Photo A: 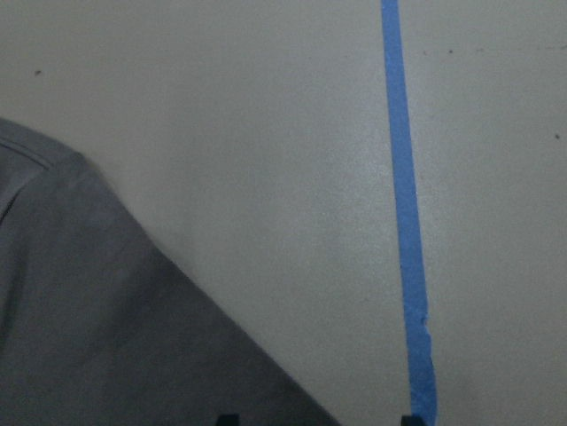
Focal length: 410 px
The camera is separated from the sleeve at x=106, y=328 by 182 mm.
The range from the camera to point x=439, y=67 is 229 mm.
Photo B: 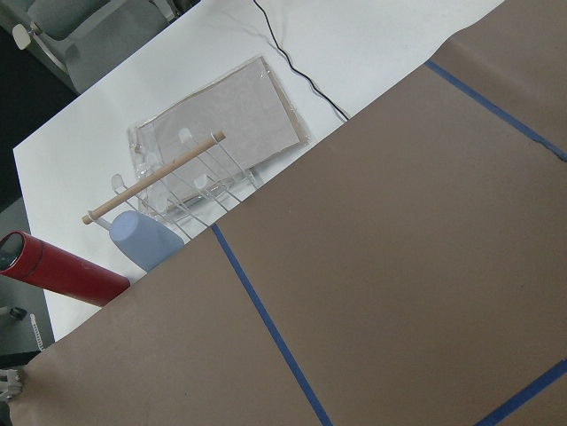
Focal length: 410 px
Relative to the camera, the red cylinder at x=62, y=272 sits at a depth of 602 mm.
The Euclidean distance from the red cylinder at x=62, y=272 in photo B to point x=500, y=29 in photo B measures 727 mm.
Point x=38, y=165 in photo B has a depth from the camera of 1002 mm.
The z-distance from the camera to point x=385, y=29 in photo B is 811 mm.
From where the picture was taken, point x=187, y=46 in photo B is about 1001 mm away.
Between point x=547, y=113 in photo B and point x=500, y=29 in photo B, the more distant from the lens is point x=500, y=29 in photo B.
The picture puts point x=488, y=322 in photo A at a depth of 169 mm.
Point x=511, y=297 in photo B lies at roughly 442 mm from the camera.
